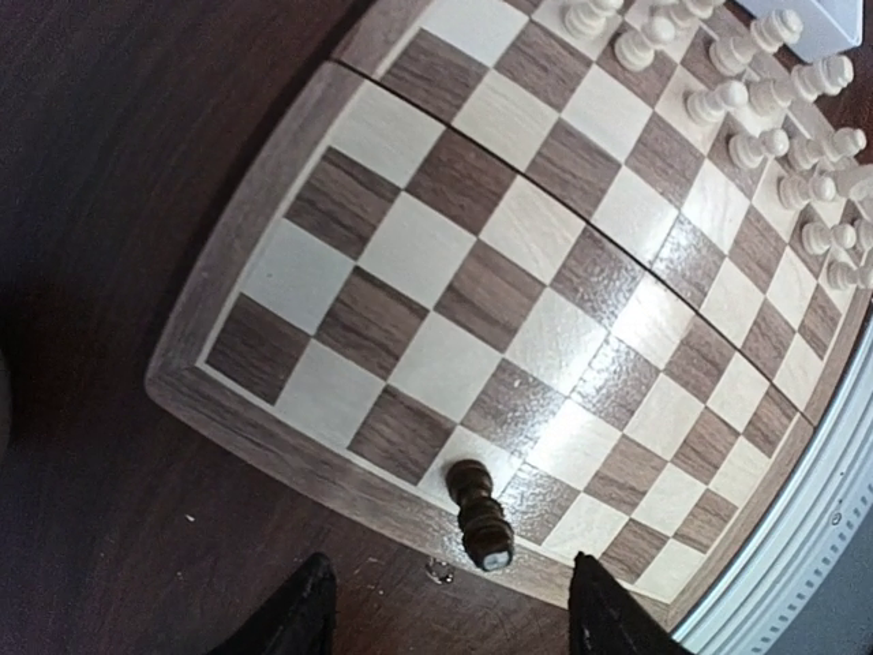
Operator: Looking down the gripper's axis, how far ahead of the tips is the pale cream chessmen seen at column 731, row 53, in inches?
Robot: 4.8 inches
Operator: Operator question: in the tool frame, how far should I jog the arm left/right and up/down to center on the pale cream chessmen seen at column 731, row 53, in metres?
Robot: Right by 0.119 metres, up by 0.139 metres
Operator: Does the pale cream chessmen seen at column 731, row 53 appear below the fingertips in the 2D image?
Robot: No
